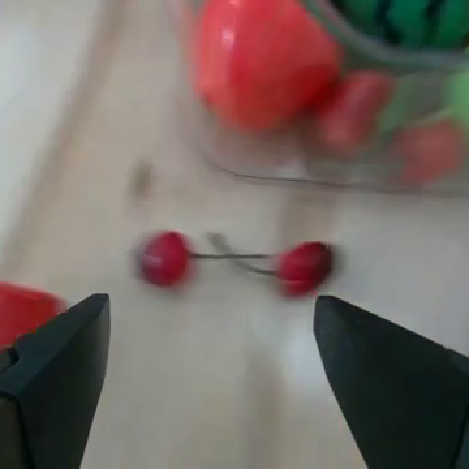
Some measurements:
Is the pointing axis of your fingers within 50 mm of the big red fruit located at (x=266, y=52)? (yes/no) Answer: No
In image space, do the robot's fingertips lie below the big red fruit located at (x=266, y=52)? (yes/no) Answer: Yes
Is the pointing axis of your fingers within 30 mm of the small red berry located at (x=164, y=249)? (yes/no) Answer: Yes
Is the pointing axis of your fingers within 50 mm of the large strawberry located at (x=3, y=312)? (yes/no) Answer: No
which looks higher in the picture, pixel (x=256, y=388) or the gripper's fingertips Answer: The gripper's fingertips
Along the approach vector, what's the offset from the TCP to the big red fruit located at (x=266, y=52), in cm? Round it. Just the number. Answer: 6
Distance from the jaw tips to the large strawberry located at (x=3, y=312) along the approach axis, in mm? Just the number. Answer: 28
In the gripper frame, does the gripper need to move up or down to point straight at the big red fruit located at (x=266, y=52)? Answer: up
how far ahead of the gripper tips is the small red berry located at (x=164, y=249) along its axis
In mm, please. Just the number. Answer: 46
